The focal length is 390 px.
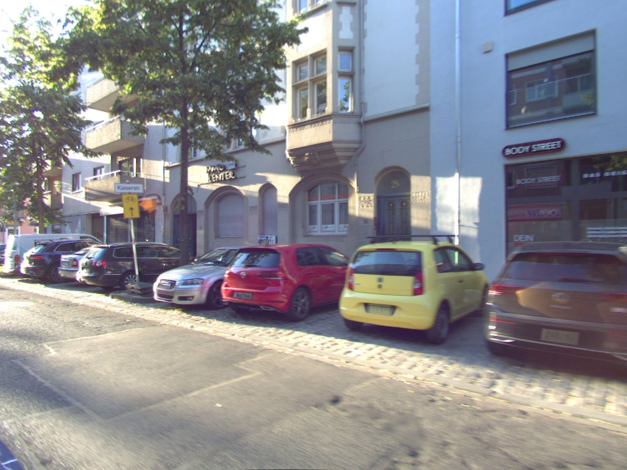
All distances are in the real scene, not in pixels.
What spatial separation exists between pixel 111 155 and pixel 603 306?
87.3 feet

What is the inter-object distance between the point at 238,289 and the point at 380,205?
7049 mm

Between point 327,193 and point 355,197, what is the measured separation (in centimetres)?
173

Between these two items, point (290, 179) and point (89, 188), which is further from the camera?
point (89, 188)

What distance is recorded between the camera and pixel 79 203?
27.6 metres

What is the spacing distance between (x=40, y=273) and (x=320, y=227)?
10652 mm

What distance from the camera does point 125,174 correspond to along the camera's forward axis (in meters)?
21.2

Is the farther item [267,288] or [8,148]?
[8,148]

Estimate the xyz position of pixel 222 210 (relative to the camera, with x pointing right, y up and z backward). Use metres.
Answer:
(-4.32, 1.13, -18.34)

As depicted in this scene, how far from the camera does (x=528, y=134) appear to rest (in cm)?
1044

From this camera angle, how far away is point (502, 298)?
187 inches

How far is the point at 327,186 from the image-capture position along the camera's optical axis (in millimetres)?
15202

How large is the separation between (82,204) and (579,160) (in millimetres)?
28893

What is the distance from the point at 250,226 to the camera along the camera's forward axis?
1661cm

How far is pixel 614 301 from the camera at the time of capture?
13.7ft

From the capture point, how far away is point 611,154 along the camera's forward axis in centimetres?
959

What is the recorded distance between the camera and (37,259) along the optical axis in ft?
45.8

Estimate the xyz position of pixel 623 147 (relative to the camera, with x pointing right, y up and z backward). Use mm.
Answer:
(6969, 1919, -9312)

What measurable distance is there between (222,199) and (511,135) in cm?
1225

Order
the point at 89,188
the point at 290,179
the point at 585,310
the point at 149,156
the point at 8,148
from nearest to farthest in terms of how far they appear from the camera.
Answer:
the point at 585,310 < the point at 290,179 < the point at 8,148 < the point at 149,156 < the point at 89,188

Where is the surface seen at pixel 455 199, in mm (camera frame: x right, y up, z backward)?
(4054, 977, -11481)

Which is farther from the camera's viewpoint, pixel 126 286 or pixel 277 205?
pixel 277 205

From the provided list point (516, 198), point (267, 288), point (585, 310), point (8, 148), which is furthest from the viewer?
point (8, 148)
